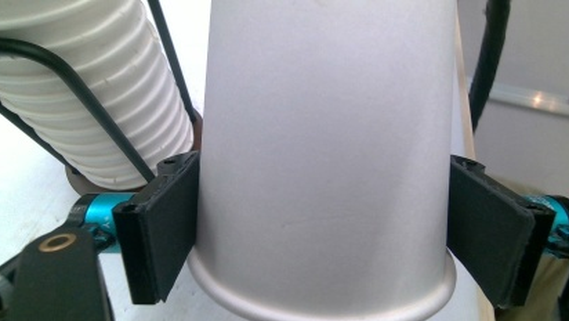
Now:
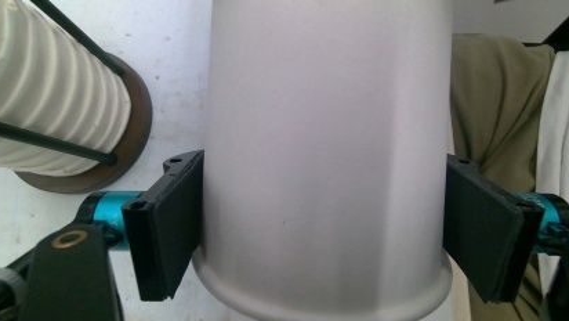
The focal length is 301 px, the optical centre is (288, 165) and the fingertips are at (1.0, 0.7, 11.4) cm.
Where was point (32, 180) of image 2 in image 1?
[78, 185]
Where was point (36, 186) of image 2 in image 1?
[79, 191]
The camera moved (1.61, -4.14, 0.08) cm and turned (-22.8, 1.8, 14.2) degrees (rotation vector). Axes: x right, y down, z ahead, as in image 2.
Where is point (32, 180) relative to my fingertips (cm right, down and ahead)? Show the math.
In image 1: (78, 185)
Lens distortion: small
Without the rotation = (78, 185) rotated by (22.8, -1.8, -14.2) degrees = (56, 118)
Shift in y = 118 - 180 = -62 px
Pixels from centre = 118 - 165 = -47 px
Depth = (focal length × move down - pixels from centre × move ahead) / shift = (301 × (-4.14) - (-47) × 0.08) / (-62) = (-1246.14 - (-3.76)) / (-62) = -1242.38 / (-62) = 20.0 cm
Right of the camera ≈ -17.2 cm
Down from the camera ≈ 1.0 cm
From the fingertips = (right, down, depth) - fingertips = (-17.2, 1.0, 20.0) - (1.0, 0.7, 11.4) = (-18.2, 0.3, 8.6) cm
Between the fingers? no
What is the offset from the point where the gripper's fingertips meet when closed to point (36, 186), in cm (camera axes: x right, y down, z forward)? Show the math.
In image 1: (79, 191)
Lens distortion: small
Without the rotation = (79, 191) rotated by (22.8, -1.8, -14.2) degrees = (60, 124)
Shift in y = 124 - 186 = -62 px
Pixels from centre = 124 - 165 = -41 px
Depth = (focal length × move down - pixels from centre × move ahead) / shift = (301 × (-4.14) - (-41) × 0.08) / (-62) = (-1246.14 - (-3.28)) / (-62) = -1242.86 / (-62) = 20.0 cm
Right of the camera ≈ -17.0 cm
Down from the camera ≈ 1.4 cm
From the fingertips = (right, down, depth) - fingertips = (-17.0, 1.4, 20.0) - (1.0, 0.7, 11.4) = (-18.0, 0.7, 8.6) cm
Between the fingers? no
